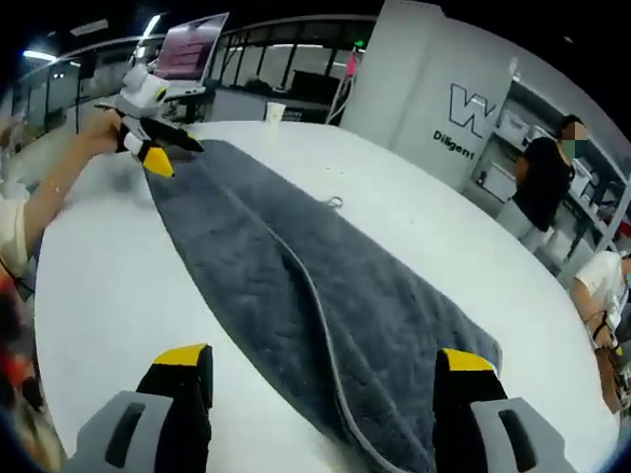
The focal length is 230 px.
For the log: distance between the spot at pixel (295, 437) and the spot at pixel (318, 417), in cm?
2.5 centimetres

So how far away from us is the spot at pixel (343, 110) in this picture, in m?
2.528 metres

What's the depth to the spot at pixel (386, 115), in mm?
2261 millimetres

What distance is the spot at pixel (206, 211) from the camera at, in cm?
28.0 centimetres

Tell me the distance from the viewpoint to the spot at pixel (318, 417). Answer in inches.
5.0 inches

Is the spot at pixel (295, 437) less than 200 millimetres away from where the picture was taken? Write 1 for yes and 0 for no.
1

